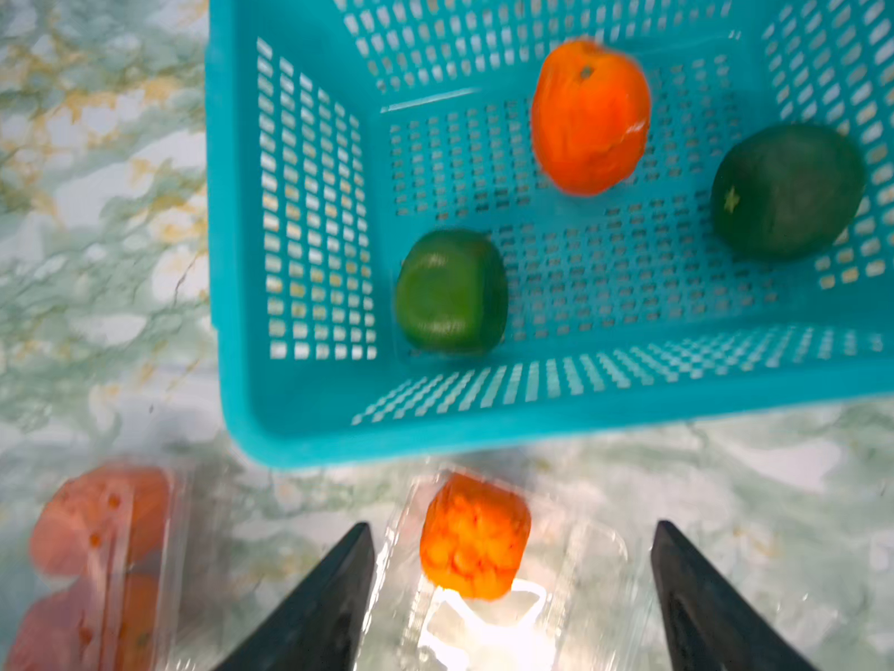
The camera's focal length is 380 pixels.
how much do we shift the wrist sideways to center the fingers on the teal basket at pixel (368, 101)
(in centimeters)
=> It's 10.1 cm left.
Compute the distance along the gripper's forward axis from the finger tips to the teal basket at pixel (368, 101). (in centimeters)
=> 25.2 cm in the pointing direction.
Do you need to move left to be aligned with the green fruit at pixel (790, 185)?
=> No
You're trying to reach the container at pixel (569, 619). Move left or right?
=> I'm going with right.
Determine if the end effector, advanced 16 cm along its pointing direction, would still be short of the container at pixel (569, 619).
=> No
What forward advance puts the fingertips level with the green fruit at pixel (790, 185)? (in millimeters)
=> That'd be 140 mm.
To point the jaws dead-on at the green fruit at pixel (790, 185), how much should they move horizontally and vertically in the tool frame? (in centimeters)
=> It's 14.5 cm right and 6.3 cm up in the gripper's frame.
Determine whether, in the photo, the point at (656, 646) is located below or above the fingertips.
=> The point at (656, 646) appears below the fingertips in the photo.
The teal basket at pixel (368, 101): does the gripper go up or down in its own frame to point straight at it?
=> Move the gripper up.
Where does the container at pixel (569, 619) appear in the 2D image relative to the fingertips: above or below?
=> The container at pixel (569, 619) appears below the fingertips in the 2D image.
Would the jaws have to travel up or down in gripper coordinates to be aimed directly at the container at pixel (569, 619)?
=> For pointing at the container at pixel (569, 619), the required vertical shift in gripper coordinates is down.
